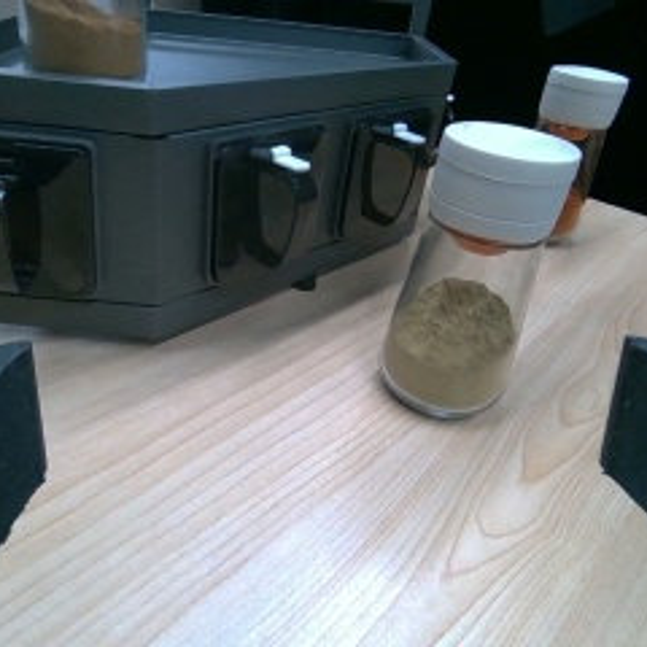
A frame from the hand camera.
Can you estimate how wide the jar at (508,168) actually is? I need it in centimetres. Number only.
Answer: 6.0
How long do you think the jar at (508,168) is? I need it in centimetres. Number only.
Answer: 15.6
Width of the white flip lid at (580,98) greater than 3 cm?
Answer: yes
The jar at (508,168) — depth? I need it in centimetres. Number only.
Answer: 26.1
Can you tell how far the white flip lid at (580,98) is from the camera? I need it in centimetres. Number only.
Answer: 50.6
